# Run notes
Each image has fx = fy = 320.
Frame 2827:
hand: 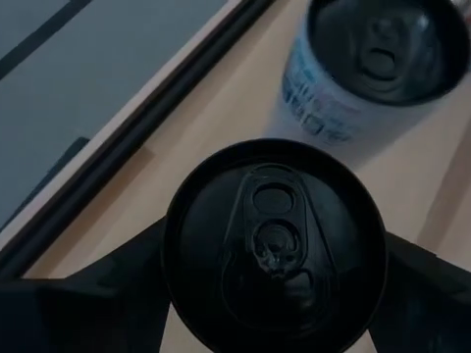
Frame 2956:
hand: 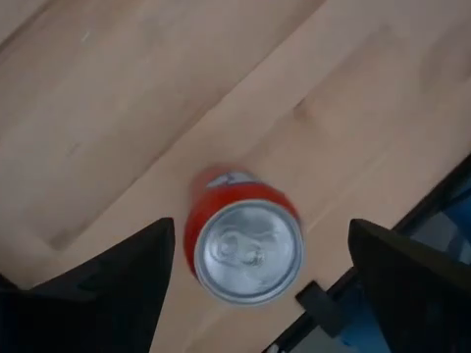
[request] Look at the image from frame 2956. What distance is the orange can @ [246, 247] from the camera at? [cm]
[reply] Roughly 15.8 cm.
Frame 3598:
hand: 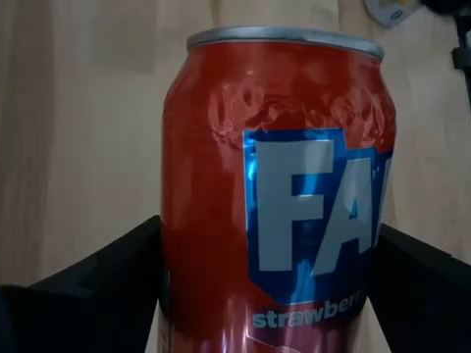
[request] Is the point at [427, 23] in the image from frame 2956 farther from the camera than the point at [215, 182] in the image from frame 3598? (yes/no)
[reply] Yes.
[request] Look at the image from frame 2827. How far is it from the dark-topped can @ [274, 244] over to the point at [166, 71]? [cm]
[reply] Roughly 26.5 cm.
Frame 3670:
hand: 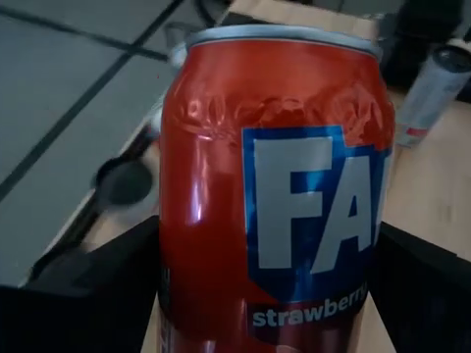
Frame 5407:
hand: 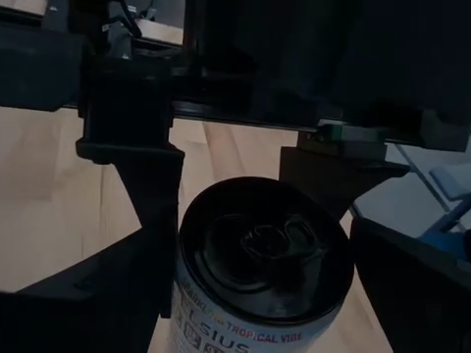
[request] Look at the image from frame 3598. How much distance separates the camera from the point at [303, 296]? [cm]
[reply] Roughly 7.2 cm.
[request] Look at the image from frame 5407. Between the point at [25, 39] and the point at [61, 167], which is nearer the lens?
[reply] The point at [25, 39].
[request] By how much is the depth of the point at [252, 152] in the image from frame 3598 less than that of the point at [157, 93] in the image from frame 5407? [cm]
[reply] 2.8 cm.
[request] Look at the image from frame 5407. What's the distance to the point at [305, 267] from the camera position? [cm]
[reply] Roughly 8.7 cm.
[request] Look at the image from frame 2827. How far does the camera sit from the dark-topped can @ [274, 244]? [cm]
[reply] Roughly 8.4 cm.
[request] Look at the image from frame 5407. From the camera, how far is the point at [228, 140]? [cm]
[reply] Roughly 46.6 cm.
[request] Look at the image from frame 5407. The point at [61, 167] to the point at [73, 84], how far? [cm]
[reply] Roughly 29.5 cm.
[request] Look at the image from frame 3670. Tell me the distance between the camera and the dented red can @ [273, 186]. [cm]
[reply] Roughly 6.8 cm.
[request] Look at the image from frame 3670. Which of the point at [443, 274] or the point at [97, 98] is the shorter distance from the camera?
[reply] The point at [443, 274].
